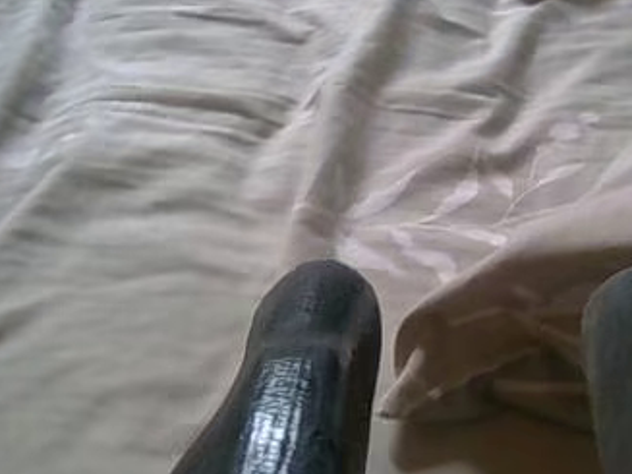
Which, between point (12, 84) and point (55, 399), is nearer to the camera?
point (55, 399)

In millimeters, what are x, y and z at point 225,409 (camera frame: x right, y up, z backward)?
(-8, -15, -71)

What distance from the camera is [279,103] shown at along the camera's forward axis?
1.294 ft

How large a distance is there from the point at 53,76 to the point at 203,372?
0.673 ft

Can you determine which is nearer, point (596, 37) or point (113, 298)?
point (113, 298)

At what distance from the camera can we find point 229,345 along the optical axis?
296mm

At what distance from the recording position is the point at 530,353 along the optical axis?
0.244 meters

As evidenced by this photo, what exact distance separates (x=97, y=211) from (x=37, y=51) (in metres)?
0.132

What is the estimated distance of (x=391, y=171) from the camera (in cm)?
35.5

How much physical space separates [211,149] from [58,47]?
0.123 metres

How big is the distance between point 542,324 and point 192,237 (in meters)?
0.160

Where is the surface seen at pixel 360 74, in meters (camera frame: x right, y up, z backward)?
(0.023, 0.081, -0.398)

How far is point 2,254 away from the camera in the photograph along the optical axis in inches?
13.32

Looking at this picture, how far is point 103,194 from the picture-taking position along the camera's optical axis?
35.8 centimetres

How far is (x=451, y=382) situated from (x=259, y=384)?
0.195 m

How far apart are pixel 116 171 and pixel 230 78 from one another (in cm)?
8.1

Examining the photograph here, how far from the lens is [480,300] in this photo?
0.785 ft

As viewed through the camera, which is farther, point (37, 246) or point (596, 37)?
point (596, 37)

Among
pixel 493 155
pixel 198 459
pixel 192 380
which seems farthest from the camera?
pixel 493 155

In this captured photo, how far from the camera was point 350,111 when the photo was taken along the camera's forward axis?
1.248 ft

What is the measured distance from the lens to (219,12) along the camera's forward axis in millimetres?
451

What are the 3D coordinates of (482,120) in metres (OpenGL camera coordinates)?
(0.081, 0.057, -0.377)

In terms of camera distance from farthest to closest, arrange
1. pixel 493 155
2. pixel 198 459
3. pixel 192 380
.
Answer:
pixel 493 155 > pixel 192 380 > pixel 198 459
